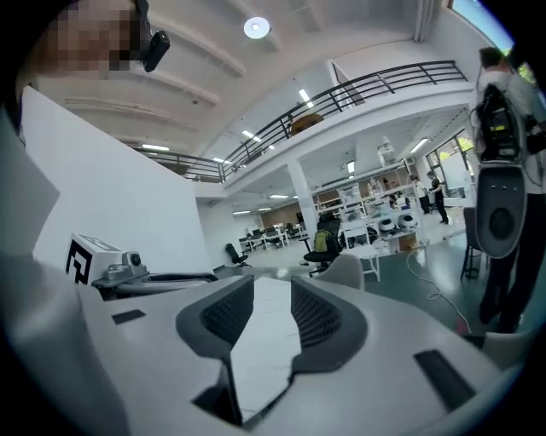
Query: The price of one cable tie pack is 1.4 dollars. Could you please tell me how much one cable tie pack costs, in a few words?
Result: 1.4 dollars
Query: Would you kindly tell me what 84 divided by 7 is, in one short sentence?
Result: 84 divided by 7 is 12.
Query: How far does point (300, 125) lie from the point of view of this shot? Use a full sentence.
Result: The range from the camera to point (300, 125) is 2.79 meters.
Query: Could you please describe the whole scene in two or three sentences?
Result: This is a wide fisheye view of a bright, open indoor workspace with a high white ceiling and an upper level behind a dark railing. Dark gripper jaws are in the foreground, with chairs, desks and white shelving further back. A few people are standing around the room, including one close by on the right.
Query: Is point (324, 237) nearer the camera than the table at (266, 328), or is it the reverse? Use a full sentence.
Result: Looking at point (324, 237) and the table at (266, 328), what sits nearer the lens is the table at (266, 328).
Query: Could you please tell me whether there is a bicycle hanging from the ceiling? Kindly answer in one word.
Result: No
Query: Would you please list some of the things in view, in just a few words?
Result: Gripper jaws, chairs, desks, shelves, railing, people, ceiling lights
